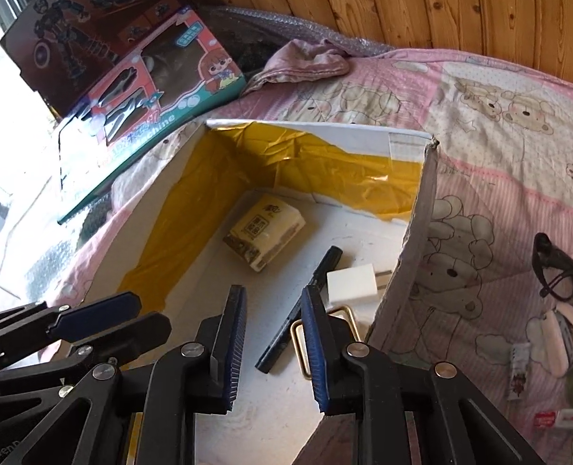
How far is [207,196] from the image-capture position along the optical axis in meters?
0.314

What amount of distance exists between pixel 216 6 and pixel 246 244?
23.39 inches

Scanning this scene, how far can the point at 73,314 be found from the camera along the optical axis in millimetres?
129

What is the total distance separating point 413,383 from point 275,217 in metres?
0.248

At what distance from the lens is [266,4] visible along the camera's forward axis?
479mm

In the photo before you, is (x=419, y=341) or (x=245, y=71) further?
(x=245, y=71)

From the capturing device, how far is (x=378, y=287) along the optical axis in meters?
0.244

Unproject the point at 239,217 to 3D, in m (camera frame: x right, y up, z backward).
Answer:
(-0.056, 0.017, -0.345)

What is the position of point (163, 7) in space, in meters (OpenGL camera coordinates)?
(-0.272, 0.510, -0.477)

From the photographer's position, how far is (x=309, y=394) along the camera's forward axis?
225mm

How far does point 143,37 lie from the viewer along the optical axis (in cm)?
50.9

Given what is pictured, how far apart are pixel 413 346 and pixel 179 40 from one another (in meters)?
0.634

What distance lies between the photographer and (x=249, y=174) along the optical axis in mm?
337

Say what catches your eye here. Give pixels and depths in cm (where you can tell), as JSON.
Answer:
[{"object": "white charger plug", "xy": [352, 284], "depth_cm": 24.5}, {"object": "black marker", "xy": [298, 317]}, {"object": "tissue pack", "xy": [264, 231], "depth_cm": 30.0}]

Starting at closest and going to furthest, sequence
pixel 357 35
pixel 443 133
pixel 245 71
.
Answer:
1. pixel 443 133
2. pixel 357 35
3. pixel 245 71

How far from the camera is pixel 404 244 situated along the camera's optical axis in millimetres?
138

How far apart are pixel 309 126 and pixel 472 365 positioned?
0.236 metres

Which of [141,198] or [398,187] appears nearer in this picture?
[398,187]
